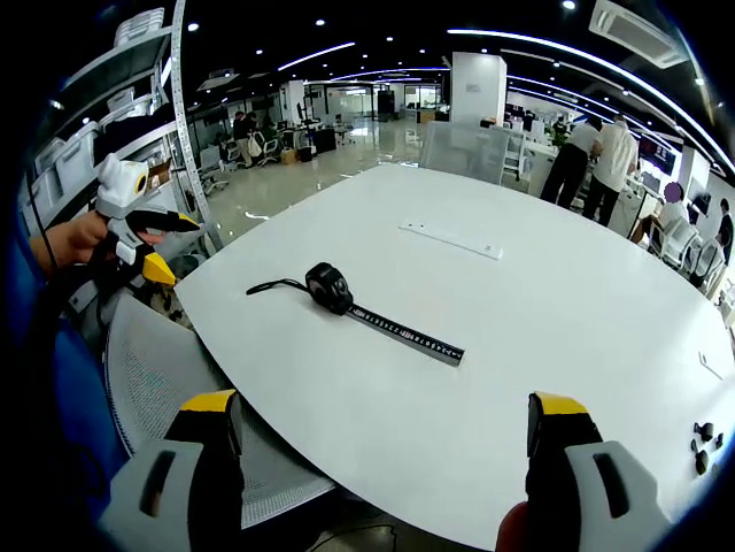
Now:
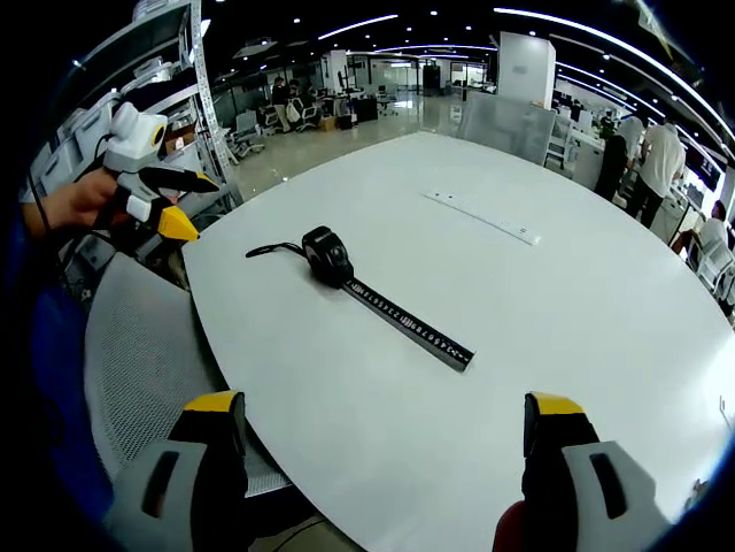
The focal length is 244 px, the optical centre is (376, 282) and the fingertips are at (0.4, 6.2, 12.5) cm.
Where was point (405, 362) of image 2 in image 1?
[406, 367]
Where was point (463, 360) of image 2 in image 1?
[456, 357]
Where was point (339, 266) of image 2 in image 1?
[342, 295]
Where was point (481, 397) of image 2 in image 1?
[476, 384]
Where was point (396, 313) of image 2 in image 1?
[396, 328]
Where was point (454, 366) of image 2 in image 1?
[449, 362]
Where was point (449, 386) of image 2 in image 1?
[446, 382]
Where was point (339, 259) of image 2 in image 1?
[342, 289]
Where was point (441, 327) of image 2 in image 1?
[433, 335]
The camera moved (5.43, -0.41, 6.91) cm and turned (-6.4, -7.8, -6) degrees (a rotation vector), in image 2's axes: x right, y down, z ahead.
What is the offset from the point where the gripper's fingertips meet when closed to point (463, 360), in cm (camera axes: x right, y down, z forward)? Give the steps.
Match in image 1: (456, 357)
Lens distortion: small
Without the rotation = (456, 357) rotated by (6.4, 7.8, 6) degrees = (484, 341)
Disparity in x = 484 - 463 = 21 px
Pixels from centre = 484 - 376 = 108 px
Depth = (focal length * move right - pixels from centre * move ahead) / disparity = (244 * 5.43 - 108 * 6.91) / 21 = (1324.92 - 746.28) / 21 = 578.64 / 21 = 27.6 cm
Right of the camera: about 10.6 cm
Down from the camera: about 9.6 cm
From the fingertips = (right, down, depth) - fingertips = (10.6, 9.6, 27.6) - (0.4, 6.2, 12.5) = (10.2, 3.4, 15.1) cm
Would closing now pinch that exact spot? no
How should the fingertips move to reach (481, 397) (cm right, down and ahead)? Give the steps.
Match in image 1: (476, 384)
Lens distortion: large, but it has little effect on this depth
Without the rotation = (476, 384) rotated by (6.4, 7.8, 6) degrees = (502, 370)
Disparity in y = 370 - 397 = -27 px
Pixels from centre = 370 - 282 = 88 px
Depth = (focal length * move down - pixels from centre * move ahead) / disparity = (244 * (-0.41) - 88 * 6.91) / (-27) = (-100.04 - 608.08) / (-27) = -708.12 / (-27) = 26.2 cm
Right of the camera: about 13.1 cm
Down from the camera: about 14.4 cm
From the fingertips = (right, down, depth) - fingertips = (13.1, 14.4, 26.2) - (0.4, 6.2, 12.5) = (12.7, 8.2, 13.7) cm
Would closing now pinch that exact spot? no
